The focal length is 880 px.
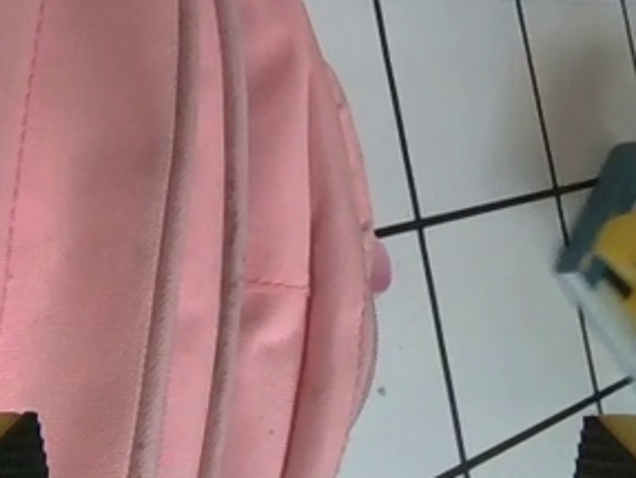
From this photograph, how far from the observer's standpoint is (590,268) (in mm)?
437

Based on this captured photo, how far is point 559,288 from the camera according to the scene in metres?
0.423

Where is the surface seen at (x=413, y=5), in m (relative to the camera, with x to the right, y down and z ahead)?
(0.042, -0.102, 0.375)

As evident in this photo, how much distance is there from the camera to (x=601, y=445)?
91 millimetres

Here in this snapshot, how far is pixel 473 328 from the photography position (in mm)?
379

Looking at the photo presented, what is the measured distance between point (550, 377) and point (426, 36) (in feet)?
0.541

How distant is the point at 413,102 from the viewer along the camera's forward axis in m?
0.368

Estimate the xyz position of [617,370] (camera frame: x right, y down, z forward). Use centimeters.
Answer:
(14.8, 6.4, 44.5)

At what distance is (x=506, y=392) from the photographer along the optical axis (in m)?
0.389

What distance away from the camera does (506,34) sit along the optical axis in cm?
41.6

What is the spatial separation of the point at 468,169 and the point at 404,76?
53 mm

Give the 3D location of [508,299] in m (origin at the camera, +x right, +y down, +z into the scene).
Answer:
(0.084, 0.026, 0.397)

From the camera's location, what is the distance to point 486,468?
1.233ft

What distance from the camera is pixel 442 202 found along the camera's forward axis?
374 mm

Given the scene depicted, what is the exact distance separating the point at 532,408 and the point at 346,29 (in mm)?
186

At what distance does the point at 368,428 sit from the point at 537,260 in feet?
0.422
